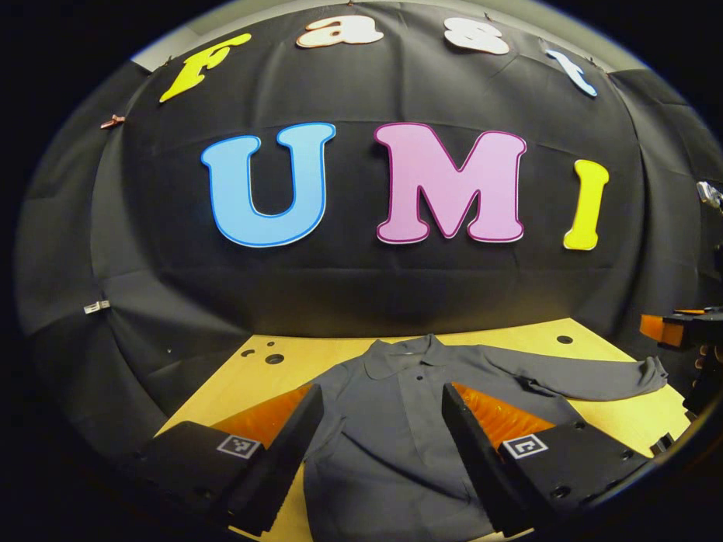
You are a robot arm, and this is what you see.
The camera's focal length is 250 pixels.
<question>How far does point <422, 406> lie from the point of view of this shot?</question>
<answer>0.389 metres.</answer>
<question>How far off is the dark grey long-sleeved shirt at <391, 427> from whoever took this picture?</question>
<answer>0.343 metres.</answer>
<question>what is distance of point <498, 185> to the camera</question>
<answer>0.458 metres.</answer>
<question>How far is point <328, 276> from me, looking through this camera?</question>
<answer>0.605 metres.</answer>
